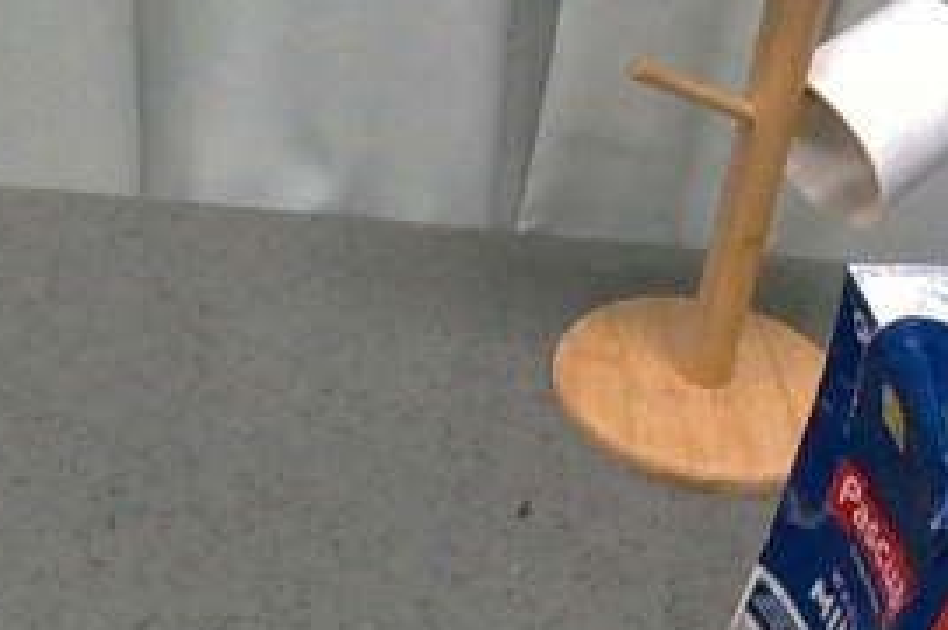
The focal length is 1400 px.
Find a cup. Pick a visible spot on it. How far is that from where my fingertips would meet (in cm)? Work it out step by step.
Where the fingertips would meet: pixel (478, 607), depth ≈ 10.2 cm
Cup: pixel (904, 85), depth ≈ 52.0 cm
Ahead = object depth - fingertip depth = 52.0 - 10.2 = 41.8 cm
Right of the fingertips ≈ 20.2 cm
Down from the fingertips ≈ -11.8 cm
Distance = √(ahead² + right² + down²) = √(41.8² + 20.2² + (-11.8)²) = 47.9 cm
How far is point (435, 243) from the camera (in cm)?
71.2
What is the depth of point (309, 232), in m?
0.711
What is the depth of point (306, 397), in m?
0.596
